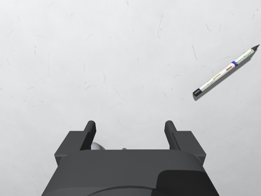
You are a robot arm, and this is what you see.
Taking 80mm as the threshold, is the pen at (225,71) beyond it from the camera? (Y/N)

Y

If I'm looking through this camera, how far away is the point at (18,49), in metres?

0.184m

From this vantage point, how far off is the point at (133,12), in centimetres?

17.1cm

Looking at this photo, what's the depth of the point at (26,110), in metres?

0.221m

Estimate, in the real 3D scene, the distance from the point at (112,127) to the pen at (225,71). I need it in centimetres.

20.5cm

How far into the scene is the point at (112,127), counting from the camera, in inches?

9.4in

